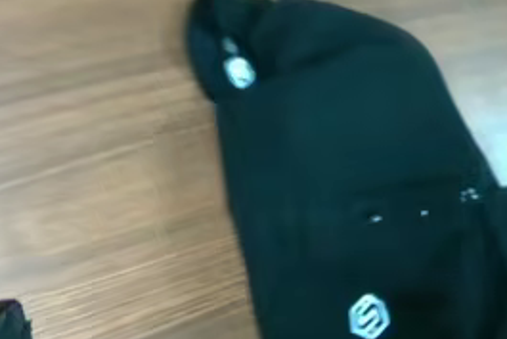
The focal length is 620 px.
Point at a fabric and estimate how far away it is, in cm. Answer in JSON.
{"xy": [389, 242], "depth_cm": 35.3}
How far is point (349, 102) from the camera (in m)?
0.37
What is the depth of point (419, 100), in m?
0.39
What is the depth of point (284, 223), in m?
0.34
